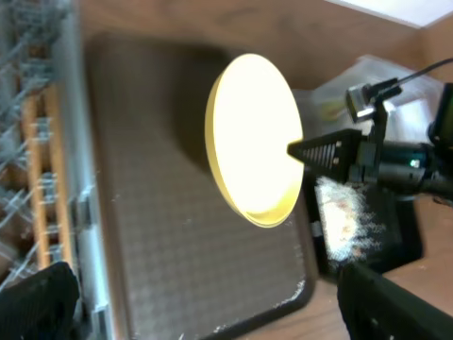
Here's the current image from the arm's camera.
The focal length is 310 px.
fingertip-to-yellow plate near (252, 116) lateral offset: 57 mm right
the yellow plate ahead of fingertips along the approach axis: 275 mm
